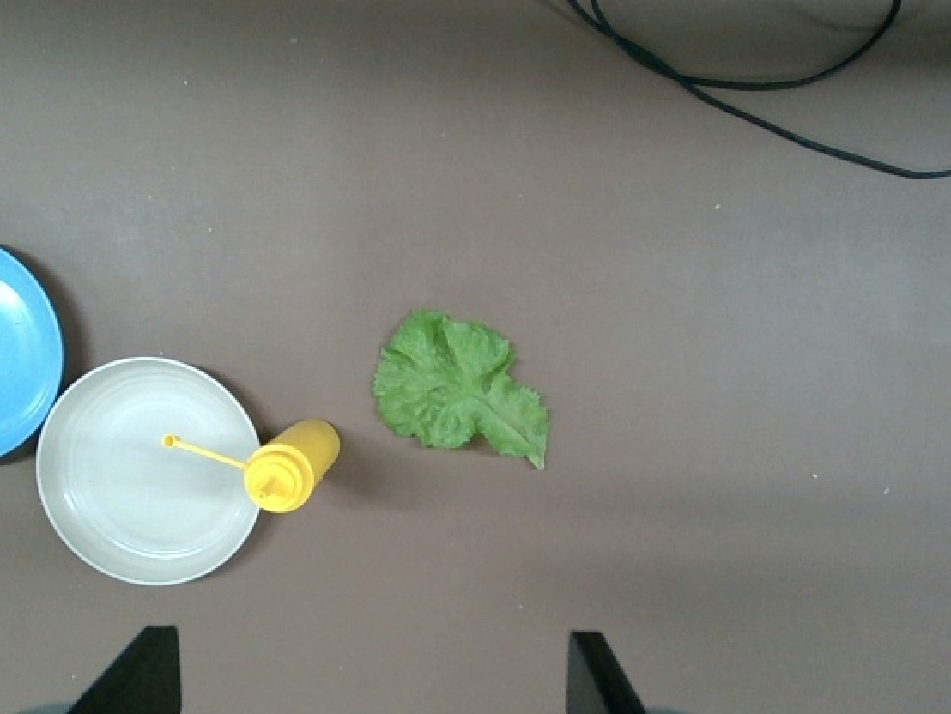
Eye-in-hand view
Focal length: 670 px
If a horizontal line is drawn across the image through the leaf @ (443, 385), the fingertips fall below it.
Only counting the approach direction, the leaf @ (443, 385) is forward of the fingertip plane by 405 millimeters.
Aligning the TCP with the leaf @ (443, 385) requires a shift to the right.
